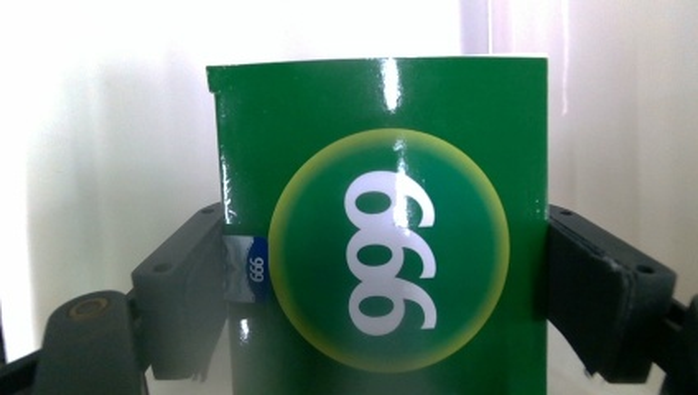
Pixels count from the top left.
What's the 3D distance the surface at <97, 88> to the surface at <651, 333>? (Unit: centimetres) Number only.
27.2

What's the 3D distance the surface at <588, 66> to the surface at <53, 292>? (Unit: centimetres) Number only.
35.0

What's the 3D distance the surface at <407, 160> to the surface at <185, 111>? (Unit: centimetres) Number only.
18.1

What's the range from the camera to the surface at <614, 173>? (Unit: centimetres) Number only.
20.2

